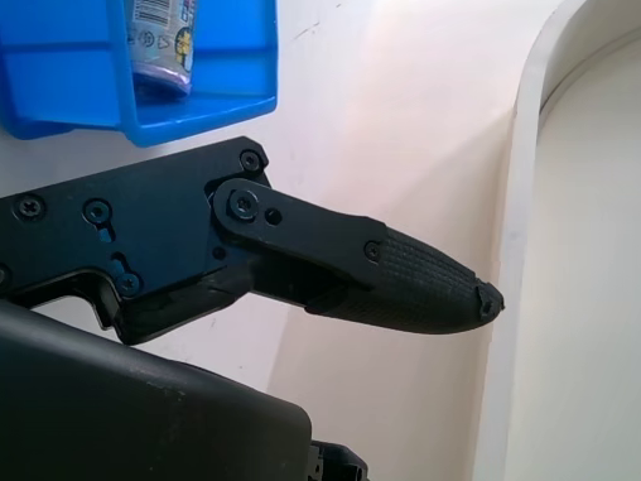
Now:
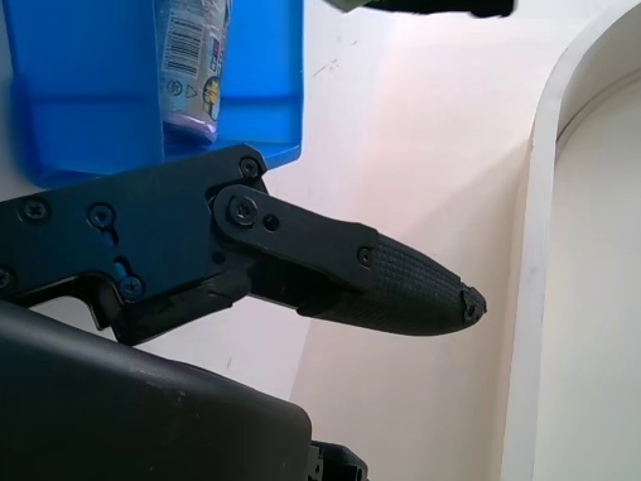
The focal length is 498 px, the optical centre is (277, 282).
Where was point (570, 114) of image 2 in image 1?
[556, 81]
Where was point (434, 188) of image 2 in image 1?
[420, 156]
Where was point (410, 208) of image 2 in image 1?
[396, 176]
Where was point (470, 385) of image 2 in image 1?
[451, 349]
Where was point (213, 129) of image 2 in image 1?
[187, 80]
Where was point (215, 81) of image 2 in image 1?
[187, 32]
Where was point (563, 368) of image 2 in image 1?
[542, 332]
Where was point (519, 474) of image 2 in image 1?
[492, 429]
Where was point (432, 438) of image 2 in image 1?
[413, 400]
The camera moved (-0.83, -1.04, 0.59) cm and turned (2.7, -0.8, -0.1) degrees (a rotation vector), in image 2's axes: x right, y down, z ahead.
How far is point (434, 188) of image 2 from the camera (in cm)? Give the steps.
Same point in image 1: (420, 156)
Lens distortion: small
Corrected for the turn = (420, 156) rotated by (-2.7, 0.8, 0.1) degrees = (426, 180)
Shift in x = 426 - 434 = -8 px, too small to triangulate
Depth by eye ≈ 58.8 cm
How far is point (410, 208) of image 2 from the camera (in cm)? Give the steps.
Same point in image 1: (396, 176)
Lens distortion: small
Corrected for the turn = (396, 176) rotated by (-2.7, 0.8, 0.1) degrees = (402, 200)
Shift in x = 402 - 410 = -8 px, too small to triangulate
Depth by eye ≈ 58.9 cm
